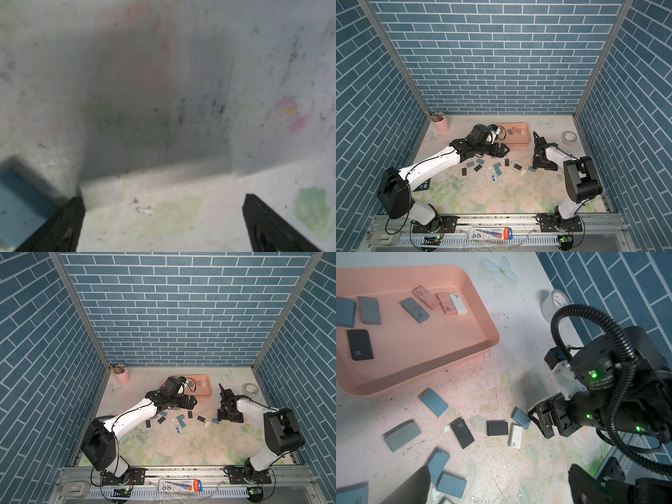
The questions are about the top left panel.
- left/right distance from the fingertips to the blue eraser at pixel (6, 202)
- Around 2.9 inches left.
